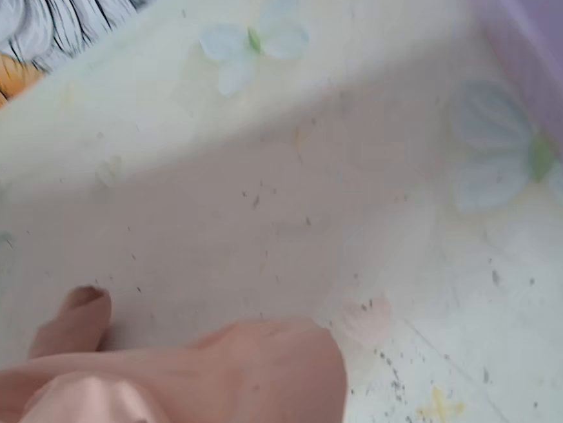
camera distance: point <126, 272> less than point <87, 144>? True or false?
Answer: True.
camera distance: point <155, 19> less than point <427, 142>? True or false?
Answer: False.
camera distance: point <92, 77> less than point <342, 92>? True or false?
Answer: False.
Give an estimate of the distance between point <394, 322> and point <92, 77>. I need it in inches. Digits only.
Answer: 16.3
From where this photo was taken, how far away is point <394, 322>? I need it in inches. Digits only.
Answer: 11.6
Distance between point <427, 142> and point <87, 144> please
I need it in inches. Digits only.
Answer: 13.7
